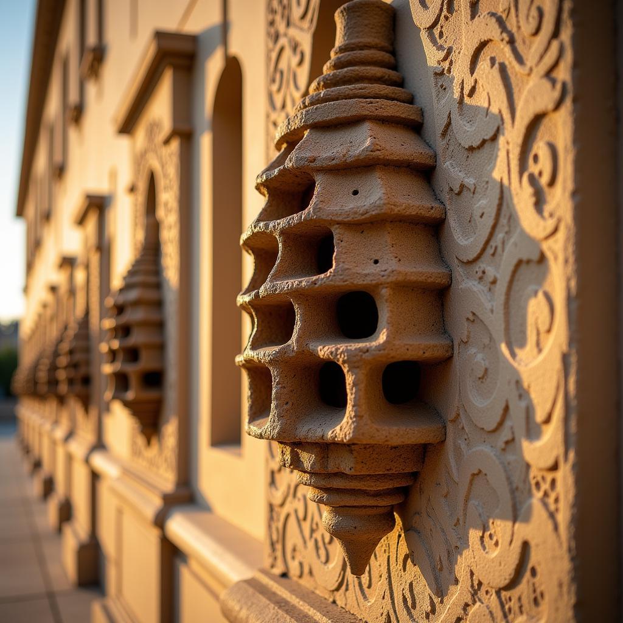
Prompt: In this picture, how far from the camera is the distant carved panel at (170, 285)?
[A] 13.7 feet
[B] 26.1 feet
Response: A

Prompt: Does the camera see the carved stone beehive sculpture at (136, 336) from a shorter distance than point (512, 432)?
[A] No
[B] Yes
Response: A

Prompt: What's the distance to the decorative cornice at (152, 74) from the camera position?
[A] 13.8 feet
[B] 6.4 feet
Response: A

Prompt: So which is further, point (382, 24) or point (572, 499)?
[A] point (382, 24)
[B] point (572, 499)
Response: A

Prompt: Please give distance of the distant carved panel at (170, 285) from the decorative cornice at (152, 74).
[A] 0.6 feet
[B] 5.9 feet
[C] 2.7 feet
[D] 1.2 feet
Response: C

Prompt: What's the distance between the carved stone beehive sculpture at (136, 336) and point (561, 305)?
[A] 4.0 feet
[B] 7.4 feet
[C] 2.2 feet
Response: B

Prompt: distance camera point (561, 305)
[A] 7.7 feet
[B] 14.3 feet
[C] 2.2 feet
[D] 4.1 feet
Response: A

